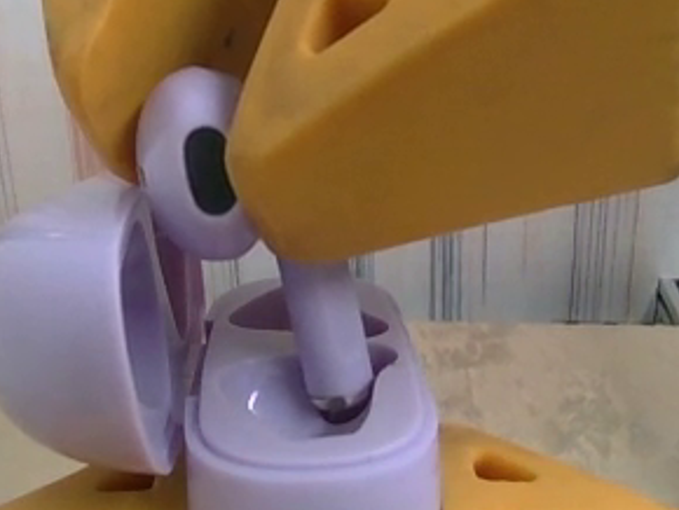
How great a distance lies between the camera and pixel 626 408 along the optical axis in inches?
24.51

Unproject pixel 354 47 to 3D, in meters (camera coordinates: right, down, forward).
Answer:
(0.001, -0.014, 0.060)

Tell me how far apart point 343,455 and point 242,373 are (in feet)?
0.046

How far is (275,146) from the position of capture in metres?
0.062

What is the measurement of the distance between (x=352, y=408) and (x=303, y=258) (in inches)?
0.50

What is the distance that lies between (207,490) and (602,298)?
29.49 inches

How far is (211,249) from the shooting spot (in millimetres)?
73

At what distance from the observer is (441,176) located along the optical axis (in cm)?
6.8

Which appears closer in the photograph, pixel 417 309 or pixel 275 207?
pixel 275 207

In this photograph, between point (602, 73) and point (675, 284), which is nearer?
point (602, 73)

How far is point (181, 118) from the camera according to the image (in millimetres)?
70

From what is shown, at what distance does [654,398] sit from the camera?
24.80 inches

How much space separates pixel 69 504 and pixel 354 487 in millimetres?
25

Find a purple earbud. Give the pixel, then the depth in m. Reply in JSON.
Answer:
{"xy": [190, 155], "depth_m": 0.069}

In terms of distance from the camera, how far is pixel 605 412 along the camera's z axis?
0.618 metres

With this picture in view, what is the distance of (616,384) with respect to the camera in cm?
64.4

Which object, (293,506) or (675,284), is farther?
(675,284)

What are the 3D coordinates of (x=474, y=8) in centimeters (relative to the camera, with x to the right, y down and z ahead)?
(0.9, -1.6, 5.7)
